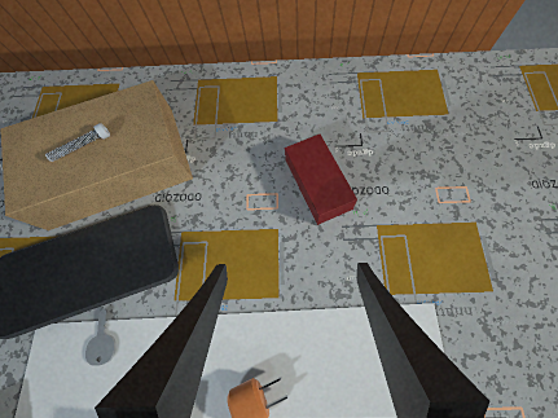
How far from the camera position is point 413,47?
0.482 metres

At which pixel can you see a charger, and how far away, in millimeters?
[250,401], 202 millimeters

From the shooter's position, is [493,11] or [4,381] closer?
[4,381]

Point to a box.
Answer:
(95, 165)

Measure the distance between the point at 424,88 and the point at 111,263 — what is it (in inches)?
14.09

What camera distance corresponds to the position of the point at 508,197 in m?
0.263

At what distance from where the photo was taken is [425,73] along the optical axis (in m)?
0.321

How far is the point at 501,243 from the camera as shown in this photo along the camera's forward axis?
24.8 cm

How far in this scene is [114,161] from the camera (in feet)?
0.844

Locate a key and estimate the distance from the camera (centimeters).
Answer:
(101, 343), 24.3 centimeters

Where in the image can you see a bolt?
(79, 143)

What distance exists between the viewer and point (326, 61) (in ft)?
1.107

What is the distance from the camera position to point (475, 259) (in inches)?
9.67

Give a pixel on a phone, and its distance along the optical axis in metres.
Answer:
(82, 271), 0.262 metres

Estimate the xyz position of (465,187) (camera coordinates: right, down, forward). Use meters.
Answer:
(0.179, -0.021, 0.270)

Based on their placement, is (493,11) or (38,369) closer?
(38,369)

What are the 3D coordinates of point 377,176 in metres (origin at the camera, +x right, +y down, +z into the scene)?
(0.097, -0.031, 0.281)

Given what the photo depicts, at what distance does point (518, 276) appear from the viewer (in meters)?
0.238

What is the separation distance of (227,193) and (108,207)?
4.47 inches

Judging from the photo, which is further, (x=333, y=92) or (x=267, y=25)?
(x=267, y=25)

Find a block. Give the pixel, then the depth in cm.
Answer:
[320,179], 25.6 cm

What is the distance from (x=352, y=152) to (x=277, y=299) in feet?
0.529

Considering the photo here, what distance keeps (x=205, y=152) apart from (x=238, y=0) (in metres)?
0.261
